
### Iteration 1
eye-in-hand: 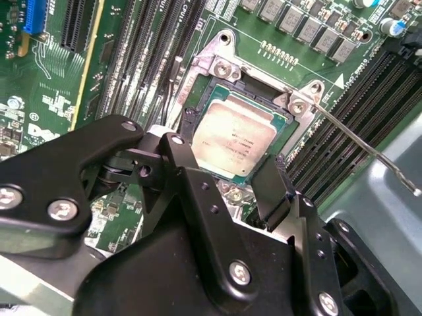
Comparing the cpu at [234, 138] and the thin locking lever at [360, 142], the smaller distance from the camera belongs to the thin locking lever.

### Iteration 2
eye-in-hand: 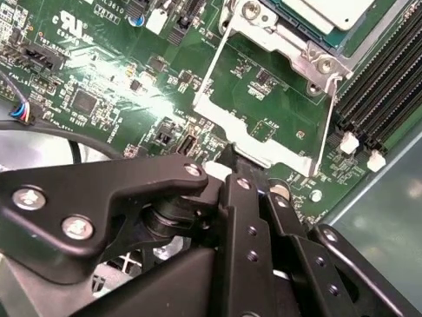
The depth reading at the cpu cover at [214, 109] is 190 mm.
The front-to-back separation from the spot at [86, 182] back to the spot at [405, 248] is 76 mm.
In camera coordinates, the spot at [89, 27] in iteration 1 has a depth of 128 mm.
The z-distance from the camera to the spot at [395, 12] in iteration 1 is 121 mm.

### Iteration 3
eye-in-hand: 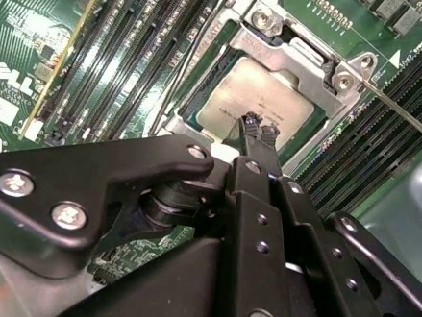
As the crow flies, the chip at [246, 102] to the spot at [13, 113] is 108 mm.
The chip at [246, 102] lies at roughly 168 mm from the camera.
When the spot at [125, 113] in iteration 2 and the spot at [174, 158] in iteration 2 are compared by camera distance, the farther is the spot at [125, 113] in iteration 2.
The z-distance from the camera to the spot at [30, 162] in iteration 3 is 79 mm.
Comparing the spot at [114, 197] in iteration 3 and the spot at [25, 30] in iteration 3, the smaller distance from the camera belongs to the spot at [114, 197] in iteration 3.
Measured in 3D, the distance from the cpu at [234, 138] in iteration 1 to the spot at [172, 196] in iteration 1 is 69 mm.
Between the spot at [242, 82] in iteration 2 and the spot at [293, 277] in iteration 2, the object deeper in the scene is the spot at [242, 82] in iteration 2.
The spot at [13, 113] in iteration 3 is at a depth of 179 mm.
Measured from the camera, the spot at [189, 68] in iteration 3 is 166 mm away.
